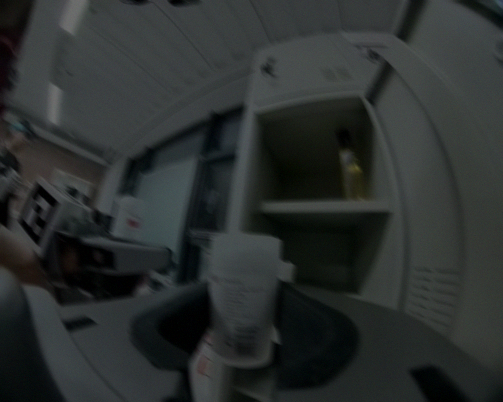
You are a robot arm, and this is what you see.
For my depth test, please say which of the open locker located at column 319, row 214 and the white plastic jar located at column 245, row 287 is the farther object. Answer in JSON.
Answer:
{"estimate": "open locker"}
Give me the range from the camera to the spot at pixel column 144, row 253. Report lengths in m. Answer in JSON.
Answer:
{"estimate_m": 0.126}
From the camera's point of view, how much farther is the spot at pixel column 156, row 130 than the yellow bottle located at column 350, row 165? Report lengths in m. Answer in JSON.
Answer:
{"estimate_m": 1.712}
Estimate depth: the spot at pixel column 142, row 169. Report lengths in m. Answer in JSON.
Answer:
{"estimate_m": 2.302}
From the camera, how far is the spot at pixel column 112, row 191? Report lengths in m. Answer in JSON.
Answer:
{"estimate_m": 2.391}
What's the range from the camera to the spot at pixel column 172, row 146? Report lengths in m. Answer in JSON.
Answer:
{"estimate_m": 2.119}
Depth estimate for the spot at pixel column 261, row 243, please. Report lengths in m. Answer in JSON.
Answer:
{"estimate_m": 0.082}
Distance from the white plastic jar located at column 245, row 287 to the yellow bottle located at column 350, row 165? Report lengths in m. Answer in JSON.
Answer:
{"estimate_m": 0.336}
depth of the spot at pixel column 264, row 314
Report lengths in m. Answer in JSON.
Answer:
{"estimate_m": 0.072}
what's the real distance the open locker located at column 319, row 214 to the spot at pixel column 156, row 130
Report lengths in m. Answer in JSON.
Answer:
{"estimate_m": 2.701}
